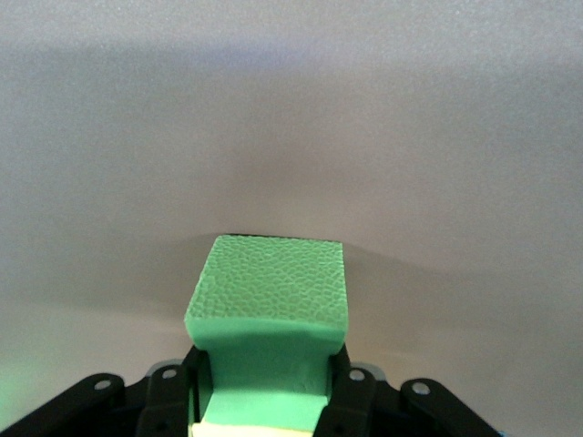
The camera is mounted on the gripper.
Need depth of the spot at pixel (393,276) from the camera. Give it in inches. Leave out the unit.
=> 7.1
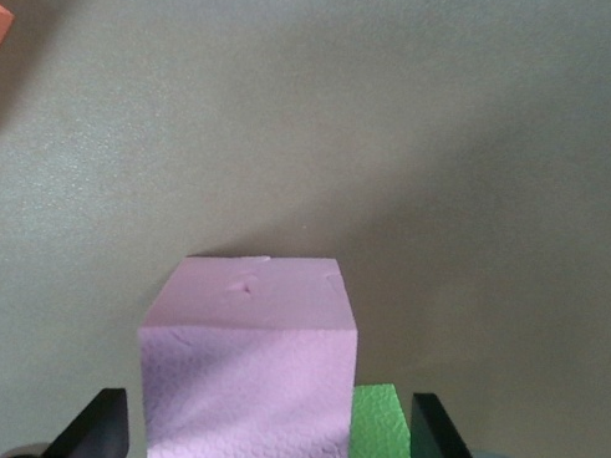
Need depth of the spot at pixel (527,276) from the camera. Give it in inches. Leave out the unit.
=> 7.7
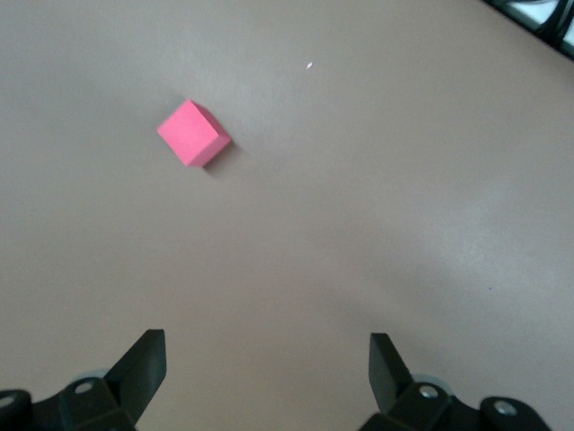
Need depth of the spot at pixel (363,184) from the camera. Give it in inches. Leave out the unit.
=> 19.2
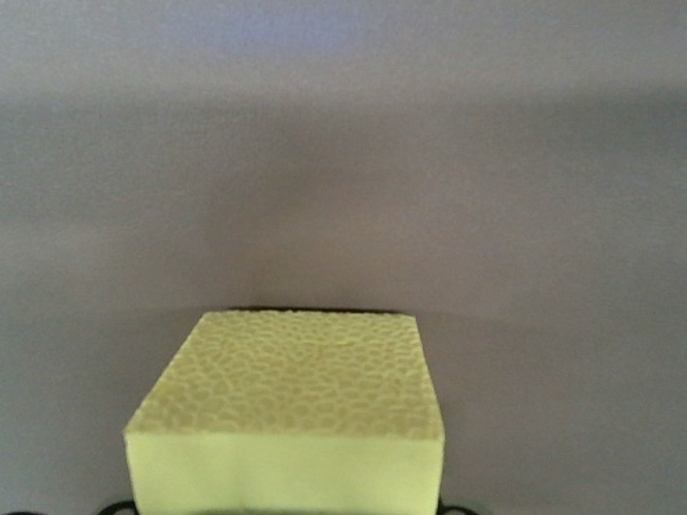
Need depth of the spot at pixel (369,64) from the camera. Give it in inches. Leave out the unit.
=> 5.0
